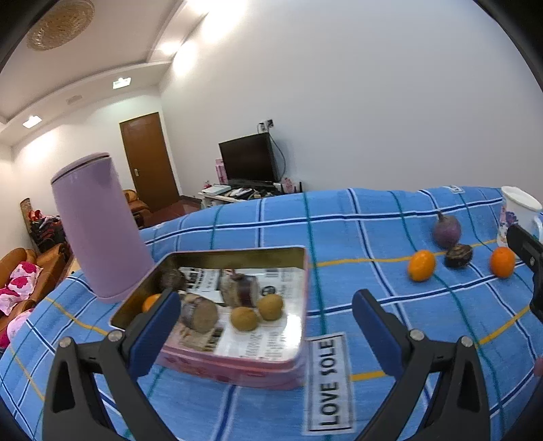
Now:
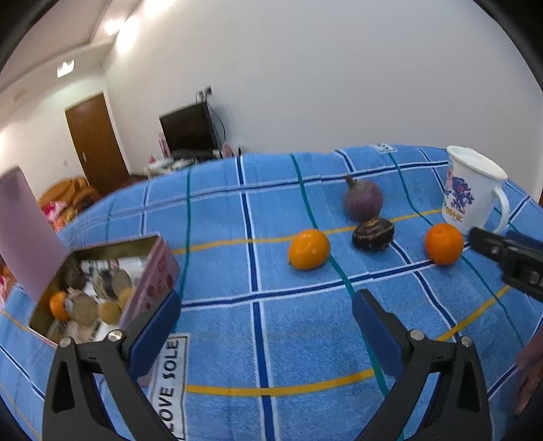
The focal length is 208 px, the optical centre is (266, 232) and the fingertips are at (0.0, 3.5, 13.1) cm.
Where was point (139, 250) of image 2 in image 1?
[258, 262]
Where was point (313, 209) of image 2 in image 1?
[411, 237]
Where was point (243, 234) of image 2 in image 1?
[363, 254]
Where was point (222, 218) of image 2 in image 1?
[342, 239]
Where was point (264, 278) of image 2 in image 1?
[394, 287]
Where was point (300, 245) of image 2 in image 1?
[417, 263]
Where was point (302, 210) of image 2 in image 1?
[404, 237]
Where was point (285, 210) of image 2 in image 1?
[393, 236]
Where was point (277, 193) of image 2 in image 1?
[385, 222]
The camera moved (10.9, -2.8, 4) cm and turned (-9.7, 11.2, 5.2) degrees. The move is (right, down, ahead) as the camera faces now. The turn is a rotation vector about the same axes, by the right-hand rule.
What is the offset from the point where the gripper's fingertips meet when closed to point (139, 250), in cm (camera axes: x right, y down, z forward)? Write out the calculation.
Same point in image 1: (258, 262)
Lens distortion: too large to triangulate
Depth ≈ 22.1 cm
Right of the camera ≈ -15.5 cm
Down from the camera ≈ 2.2 cm
From the fingertips = (right, down, depth) - fingertips = (-15.5, 2.2, 22.1) - (0.0, 3.5, 13.1) = (-15.5, -1.3, 9.0) cm
Would closing now pinch that exact spot? no
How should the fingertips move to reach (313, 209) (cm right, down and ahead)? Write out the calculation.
Same point in image 1: (411, 237)
Lens distortion: too large to triangulate
Depth ≈ 26.3 cm
Right of the camera = (x - centre x) * depth / focal length = (313 - 266) * 26.3 / 208 = 5.9 cm
Down from the camera = (y - centre y) * depth / focal length = (209 - 232) * 26.3 / 208 = -2.9 cm
From the fingertips = (right, down, depth) - fingertips = (5.9, -2.9, 26.3) - (0.0, 3.5, 13.1) = (5.9, -6.4, 13.2) cm
Would closing now pinch that exact spot? no
